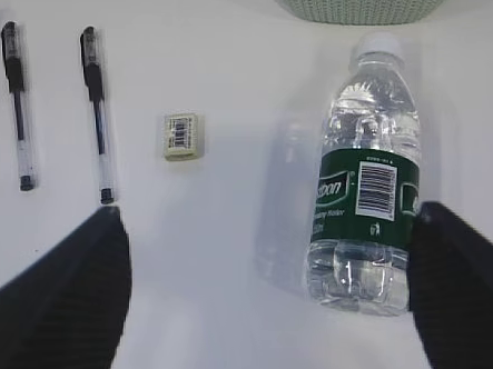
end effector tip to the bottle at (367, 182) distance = 0.19 m.
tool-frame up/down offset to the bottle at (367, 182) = Down 0.09 m.
